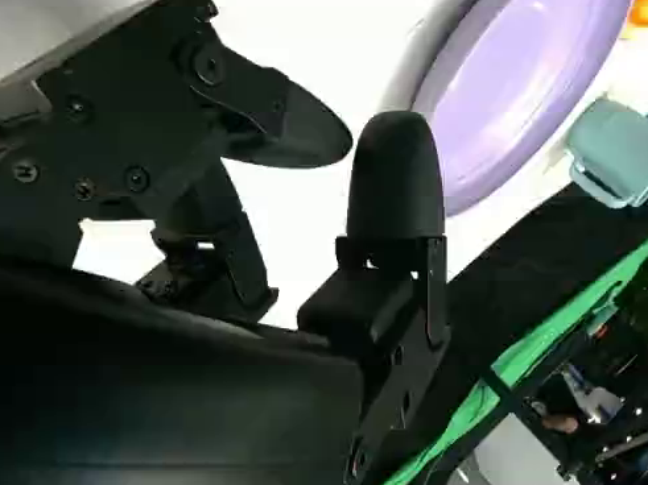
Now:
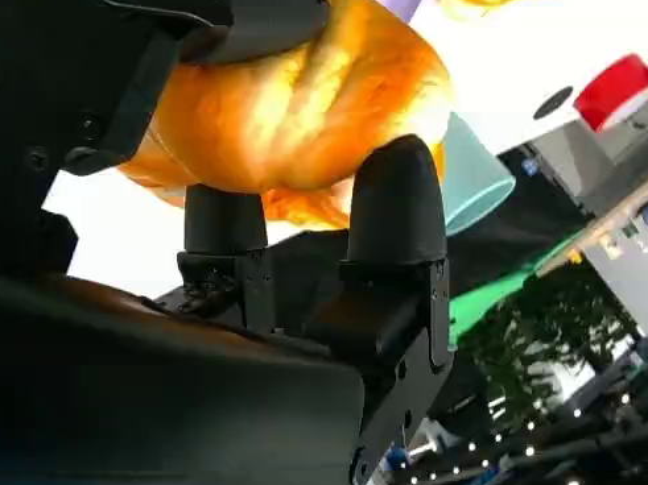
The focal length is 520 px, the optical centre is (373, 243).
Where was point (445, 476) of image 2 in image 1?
[618, 446]
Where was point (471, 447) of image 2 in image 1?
[638, 412]
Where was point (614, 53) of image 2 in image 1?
out of view
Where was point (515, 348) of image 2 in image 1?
out of view
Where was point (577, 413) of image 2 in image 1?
out of view
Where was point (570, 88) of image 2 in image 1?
out of view
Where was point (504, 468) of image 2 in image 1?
out of view
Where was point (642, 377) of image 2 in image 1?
out of view
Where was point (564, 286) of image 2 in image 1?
out of view
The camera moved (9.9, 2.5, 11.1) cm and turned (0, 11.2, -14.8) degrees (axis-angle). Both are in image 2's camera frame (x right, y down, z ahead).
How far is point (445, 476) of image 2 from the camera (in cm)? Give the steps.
Match in image 1: (618, 446)
Lens distortion: small
Corrected for the turn = (618, 446) rotated by (0, -11.2, 14.8) degrees = (449, 474)
Shift in x = 449 - 445 = 4 px, too small to triangulate
Depth by eye ≈ 440.2 cm
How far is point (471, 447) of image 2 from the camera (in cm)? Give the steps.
Match in image 1: (638, 412)
Lens distortion: small
Corrected for the turn = (638, 412) rotated by (0, -11.2, 14.8) degrees = (474, 446)
Shift in x = 474 - 471 = 3 px, too small to triangulate
Depth by eye ≈ 441.8 cm
